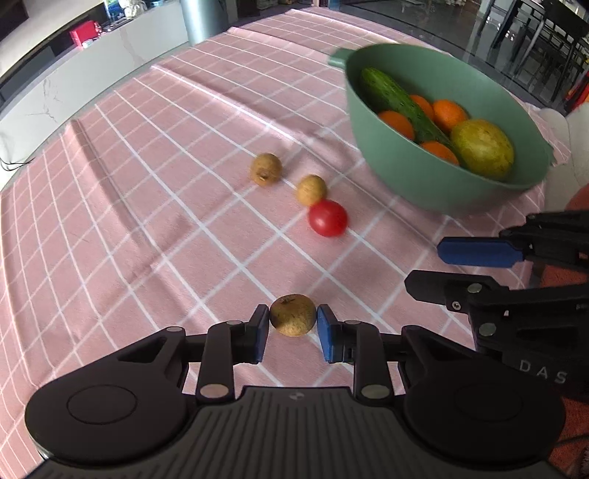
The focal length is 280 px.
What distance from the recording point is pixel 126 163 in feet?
0.810

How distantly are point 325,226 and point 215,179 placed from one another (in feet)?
0.353

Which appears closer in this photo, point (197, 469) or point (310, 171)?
point (197, 469)

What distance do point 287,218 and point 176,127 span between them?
17.7 centimetres

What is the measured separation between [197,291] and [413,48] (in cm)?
31.3

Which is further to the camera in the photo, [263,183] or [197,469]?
[263,183]

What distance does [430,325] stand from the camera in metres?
0.177

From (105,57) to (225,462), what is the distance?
1.672 m

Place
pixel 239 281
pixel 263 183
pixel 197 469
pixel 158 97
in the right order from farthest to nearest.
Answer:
pixel 158 97, pixel 263 183, pixel 239 281, pixel 197 469

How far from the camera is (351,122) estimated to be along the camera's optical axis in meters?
0.198

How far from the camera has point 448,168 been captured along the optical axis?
139 millimetres

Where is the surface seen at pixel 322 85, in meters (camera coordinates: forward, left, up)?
(0.299, -0.033, 0.198)

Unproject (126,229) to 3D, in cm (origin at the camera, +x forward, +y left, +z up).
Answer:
(20.9, 14.8, 1.4)

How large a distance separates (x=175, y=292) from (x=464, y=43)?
2.561m

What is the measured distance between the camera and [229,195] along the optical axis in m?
0.224

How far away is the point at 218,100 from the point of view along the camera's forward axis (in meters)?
0.286

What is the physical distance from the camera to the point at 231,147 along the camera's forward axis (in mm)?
250

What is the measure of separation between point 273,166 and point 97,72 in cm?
152.1

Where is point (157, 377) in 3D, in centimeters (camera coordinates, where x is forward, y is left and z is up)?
(6.1, 3.7, -3.5)

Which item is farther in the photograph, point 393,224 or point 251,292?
point 393,224

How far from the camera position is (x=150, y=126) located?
10.72 inches

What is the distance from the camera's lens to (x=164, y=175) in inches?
9.29

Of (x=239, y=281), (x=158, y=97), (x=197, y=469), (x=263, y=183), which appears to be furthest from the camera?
(x=158, y=97)
